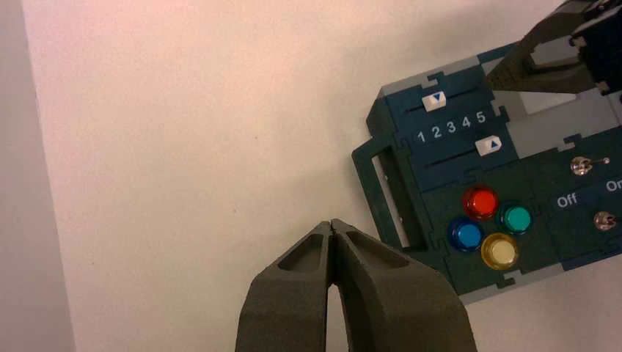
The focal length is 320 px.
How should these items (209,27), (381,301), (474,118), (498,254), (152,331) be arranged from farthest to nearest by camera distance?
(209,27) → (152,331) → (474,118) → (498,254) → (381,301)

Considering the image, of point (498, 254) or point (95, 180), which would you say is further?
point (95, 180)

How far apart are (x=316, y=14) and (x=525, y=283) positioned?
0.39 meters

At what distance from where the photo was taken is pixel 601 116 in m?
0.30

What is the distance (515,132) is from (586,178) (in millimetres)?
77

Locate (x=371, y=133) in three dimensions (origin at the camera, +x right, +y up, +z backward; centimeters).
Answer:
(7.5, 5.4, -38.5)

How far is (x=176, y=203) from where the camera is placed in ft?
1.31

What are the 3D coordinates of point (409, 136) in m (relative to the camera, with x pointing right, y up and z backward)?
(0.096, 0.040, -0.305)

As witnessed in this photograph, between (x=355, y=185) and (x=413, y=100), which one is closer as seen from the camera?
(x=413, y=100)

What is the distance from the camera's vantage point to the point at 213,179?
0.40m

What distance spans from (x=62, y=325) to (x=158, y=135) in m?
0.26

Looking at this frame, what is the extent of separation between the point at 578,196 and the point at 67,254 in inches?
22.57

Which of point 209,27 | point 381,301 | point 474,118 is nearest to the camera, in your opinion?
point 381,301

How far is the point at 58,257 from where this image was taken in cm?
40.0

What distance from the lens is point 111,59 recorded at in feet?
1.39

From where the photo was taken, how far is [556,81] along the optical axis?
0.21m

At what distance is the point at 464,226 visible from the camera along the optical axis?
0.29 metres

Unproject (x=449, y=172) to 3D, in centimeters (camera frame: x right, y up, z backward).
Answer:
(13.2, 0.5, -29.9)

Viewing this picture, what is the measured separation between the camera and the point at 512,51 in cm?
23.0

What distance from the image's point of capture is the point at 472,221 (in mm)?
290

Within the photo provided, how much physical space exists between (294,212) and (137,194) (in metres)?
0.20

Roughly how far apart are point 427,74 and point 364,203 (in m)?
0.16

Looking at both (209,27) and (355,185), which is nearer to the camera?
(355,185)
